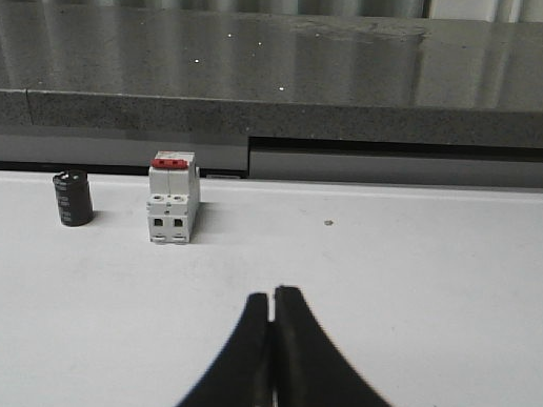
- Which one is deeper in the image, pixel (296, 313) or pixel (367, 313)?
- pixel (367, 313)
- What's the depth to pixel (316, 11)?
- approximately 1024 millimeters
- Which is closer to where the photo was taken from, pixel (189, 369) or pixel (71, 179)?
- pixel (189, 369)
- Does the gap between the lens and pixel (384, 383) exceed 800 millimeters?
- no
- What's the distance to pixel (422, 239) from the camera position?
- approximately 492 millimeters
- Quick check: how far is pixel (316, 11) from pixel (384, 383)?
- approximately 848 millimeters
